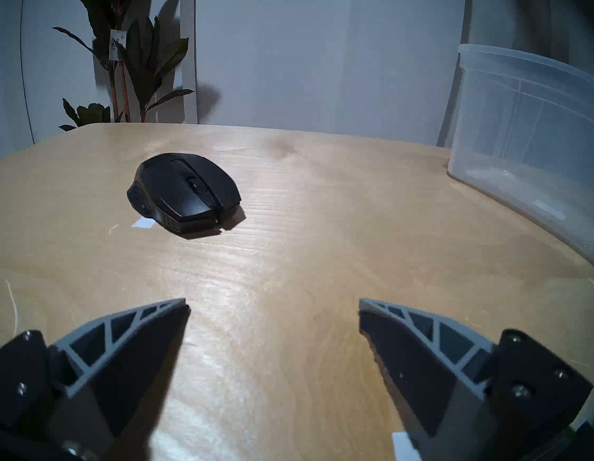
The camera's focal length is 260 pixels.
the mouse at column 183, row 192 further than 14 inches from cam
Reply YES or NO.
NO.

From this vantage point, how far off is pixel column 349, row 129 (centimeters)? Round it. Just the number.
127

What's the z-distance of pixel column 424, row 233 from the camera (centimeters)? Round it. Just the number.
20

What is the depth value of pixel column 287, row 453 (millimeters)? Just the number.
73

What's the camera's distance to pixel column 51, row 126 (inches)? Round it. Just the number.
54

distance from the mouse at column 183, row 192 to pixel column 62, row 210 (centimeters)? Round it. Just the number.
12

